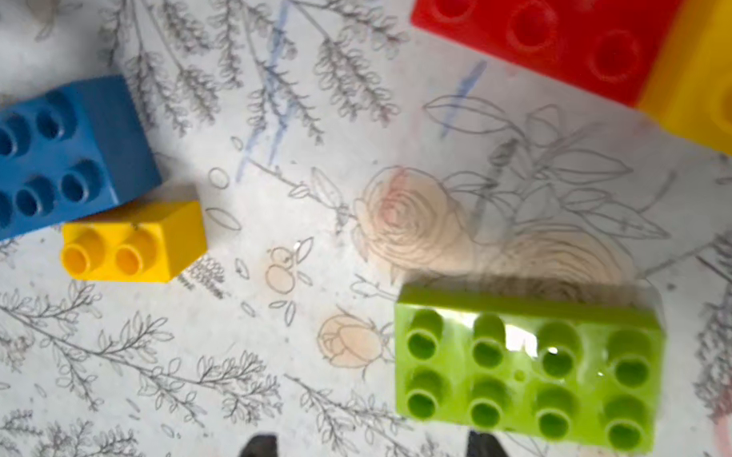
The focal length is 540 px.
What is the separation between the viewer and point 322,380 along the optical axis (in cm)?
16.7

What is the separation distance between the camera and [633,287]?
0.441 feet

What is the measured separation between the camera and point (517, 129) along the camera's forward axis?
0.421 feet

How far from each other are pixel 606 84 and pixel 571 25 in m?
0.013

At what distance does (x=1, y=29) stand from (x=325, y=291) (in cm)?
12.0

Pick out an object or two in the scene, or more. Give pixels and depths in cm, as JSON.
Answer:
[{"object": "lime-green brick", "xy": [528, 366], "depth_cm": 13.8}]

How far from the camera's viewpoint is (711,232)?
12.6 cm

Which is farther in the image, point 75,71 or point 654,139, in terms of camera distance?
point 75,71

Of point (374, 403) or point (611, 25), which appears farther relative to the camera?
point (374, 403)

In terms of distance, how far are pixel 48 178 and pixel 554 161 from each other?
131 mm

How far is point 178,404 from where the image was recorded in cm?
18.4

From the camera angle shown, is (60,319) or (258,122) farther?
(60,319)

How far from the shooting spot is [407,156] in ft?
0.451

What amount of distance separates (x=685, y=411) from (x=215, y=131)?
0.141 meters

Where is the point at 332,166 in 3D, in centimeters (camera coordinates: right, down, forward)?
(-0.9, -1.6, 14.4)

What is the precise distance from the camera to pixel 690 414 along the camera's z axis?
14.2cm

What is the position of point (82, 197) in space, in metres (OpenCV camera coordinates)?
(-0.074, -0.008, 0.141)

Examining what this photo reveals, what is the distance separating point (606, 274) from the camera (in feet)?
0.443
